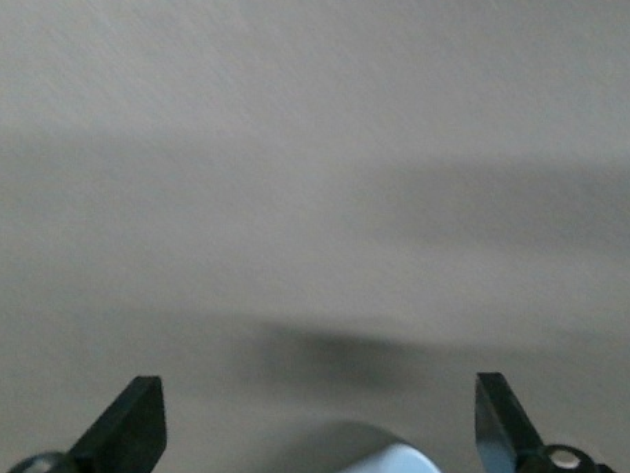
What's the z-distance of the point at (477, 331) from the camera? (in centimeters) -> 20.2 centimeters
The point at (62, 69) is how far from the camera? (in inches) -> 7.9 inches
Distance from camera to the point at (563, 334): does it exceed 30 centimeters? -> No
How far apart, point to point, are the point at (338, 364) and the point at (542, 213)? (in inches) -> 3.8 inches
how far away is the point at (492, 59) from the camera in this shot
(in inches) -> 7.0 inches
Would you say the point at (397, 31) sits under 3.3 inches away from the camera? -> No
